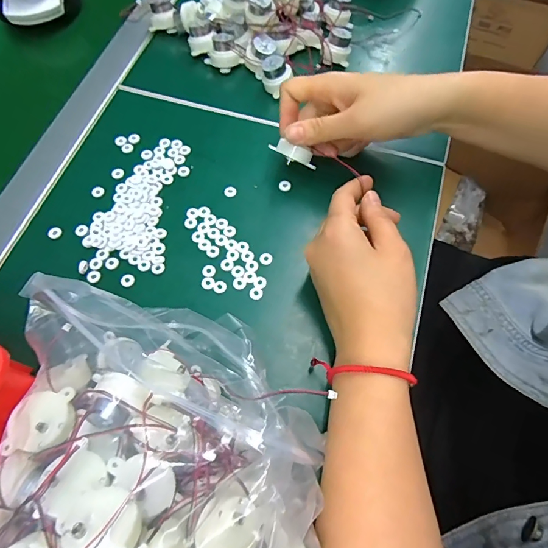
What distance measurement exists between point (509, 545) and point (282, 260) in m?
0.249

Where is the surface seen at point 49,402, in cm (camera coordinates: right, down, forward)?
(-12.9, 7.4, 22.7)

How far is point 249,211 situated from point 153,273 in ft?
0.331

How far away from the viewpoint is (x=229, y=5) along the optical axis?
1.403ft

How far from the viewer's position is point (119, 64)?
0.461 meters

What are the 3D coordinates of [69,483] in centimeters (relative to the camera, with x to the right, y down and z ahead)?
(-10.2, 10.5, 19.8)

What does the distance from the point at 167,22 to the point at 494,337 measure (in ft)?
1.547

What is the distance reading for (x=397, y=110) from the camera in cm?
30.3

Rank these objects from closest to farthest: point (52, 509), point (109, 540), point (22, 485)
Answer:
point (109, 540) → point (52, 509) → point (22, 485)

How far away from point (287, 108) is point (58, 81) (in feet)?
1.164

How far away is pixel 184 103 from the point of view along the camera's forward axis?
1.359 ft

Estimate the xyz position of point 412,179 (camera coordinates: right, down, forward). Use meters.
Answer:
(0.136, -0.093, 0.387)

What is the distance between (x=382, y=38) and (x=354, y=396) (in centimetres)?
41.1

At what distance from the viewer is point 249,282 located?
330 millimetres

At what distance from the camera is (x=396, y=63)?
0.454 meters

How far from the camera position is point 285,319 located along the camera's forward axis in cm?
31.8

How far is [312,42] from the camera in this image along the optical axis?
1.413 ft

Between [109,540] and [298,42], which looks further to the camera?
[298,42]

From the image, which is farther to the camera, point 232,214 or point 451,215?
point 451,215

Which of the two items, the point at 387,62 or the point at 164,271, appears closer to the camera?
the point at 164,271

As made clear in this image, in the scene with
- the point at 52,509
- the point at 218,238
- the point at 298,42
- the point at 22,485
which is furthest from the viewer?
the point at 298,42

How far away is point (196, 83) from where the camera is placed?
424 mm

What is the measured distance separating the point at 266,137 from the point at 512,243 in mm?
1012
